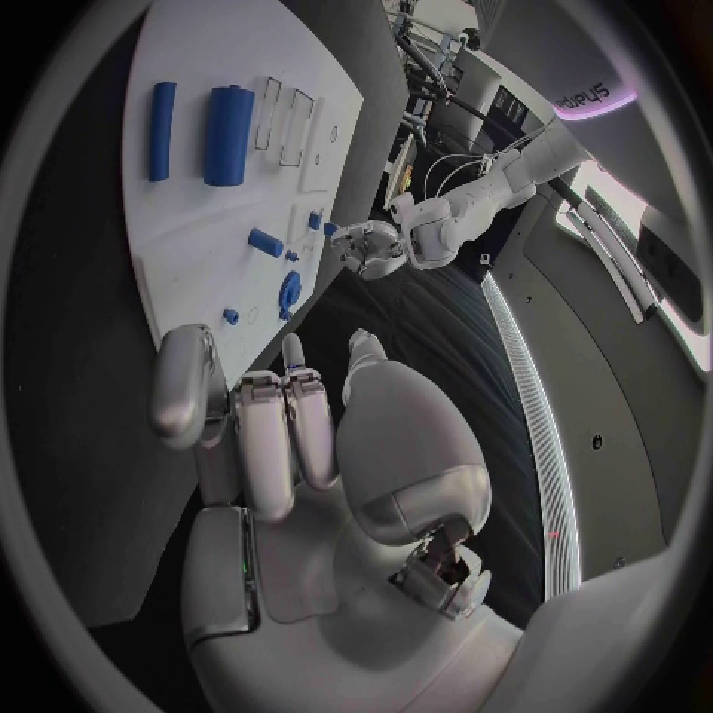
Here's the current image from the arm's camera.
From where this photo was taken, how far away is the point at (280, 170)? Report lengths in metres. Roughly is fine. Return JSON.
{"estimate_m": 0.19}
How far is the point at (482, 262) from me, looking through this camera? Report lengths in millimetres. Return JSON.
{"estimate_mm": 2442}
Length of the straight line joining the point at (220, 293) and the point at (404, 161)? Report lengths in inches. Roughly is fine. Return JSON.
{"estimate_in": 71}
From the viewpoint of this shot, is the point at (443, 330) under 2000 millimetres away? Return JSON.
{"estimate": true}
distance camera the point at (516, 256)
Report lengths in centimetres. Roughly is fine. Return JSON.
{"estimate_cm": 191}
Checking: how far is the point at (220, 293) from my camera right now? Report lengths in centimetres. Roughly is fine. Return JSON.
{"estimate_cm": 18}
